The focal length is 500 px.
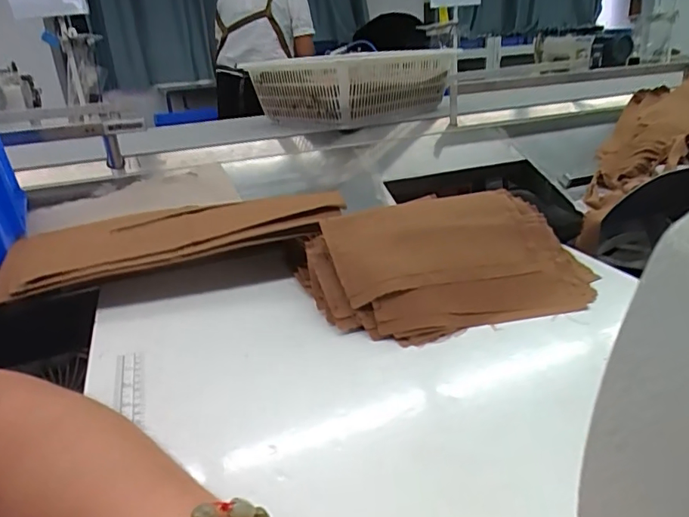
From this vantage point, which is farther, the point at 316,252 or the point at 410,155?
the point at 410,155

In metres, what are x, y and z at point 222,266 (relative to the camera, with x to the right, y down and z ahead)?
(-0.155, 0.010, 0.637)

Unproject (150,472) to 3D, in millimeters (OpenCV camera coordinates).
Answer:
(-94, 104, 243)

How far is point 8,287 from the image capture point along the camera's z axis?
19.77 inches

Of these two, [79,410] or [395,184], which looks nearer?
[79,410]

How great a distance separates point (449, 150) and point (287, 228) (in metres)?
0.606

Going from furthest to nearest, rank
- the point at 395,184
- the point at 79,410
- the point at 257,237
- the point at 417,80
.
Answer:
1. the point at 417,80
2. the point at 395,184
3. the point at 257,237
4. the point at 79,410

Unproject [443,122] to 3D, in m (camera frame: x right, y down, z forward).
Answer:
(0.225, -0.307, 1.135)

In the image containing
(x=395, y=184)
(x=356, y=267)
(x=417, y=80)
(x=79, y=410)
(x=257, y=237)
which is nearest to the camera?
(x=79, y=410)

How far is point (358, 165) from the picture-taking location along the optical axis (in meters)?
1.039

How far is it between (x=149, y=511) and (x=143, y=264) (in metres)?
0.355

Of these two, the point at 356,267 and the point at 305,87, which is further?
the point at 305,87

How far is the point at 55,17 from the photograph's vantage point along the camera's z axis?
1.428 meters

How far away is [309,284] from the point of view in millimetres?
537

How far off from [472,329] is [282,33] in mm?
1976

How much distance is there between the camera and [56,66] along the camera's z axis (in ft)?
5.046

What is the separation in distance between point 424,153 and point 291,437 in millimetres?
716

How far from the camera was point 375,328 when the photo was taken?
452mm

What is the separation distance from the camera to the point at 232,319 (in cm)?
51.5

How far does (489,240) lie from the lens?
50.4 centimetres

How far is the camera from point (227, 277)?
24.82 inches

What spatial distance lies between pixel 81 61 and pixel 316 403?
155.6 centimetres

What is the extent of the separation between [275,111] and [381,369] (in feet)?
2.886
